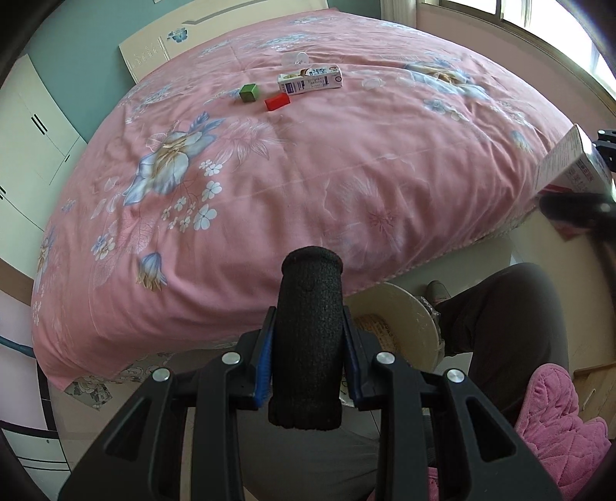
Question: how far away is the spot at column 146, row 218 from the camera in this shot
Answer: Roughly 292 millimetres

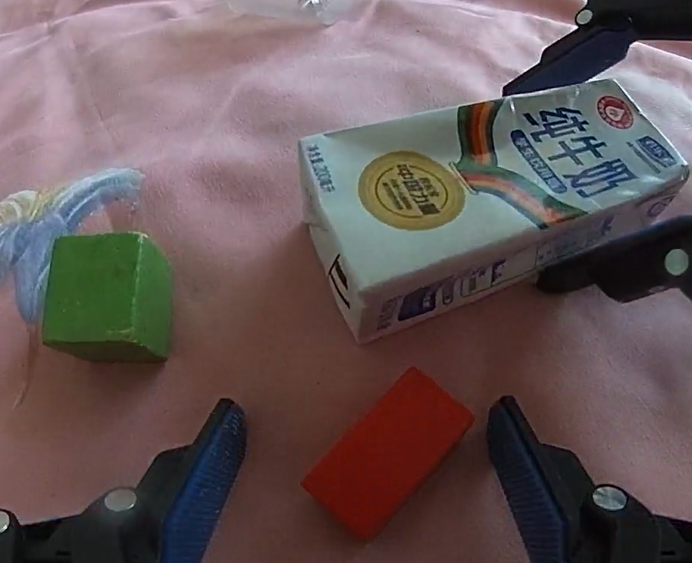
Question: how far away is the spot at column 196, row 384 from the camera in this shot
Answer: Roughly 125 millimetres

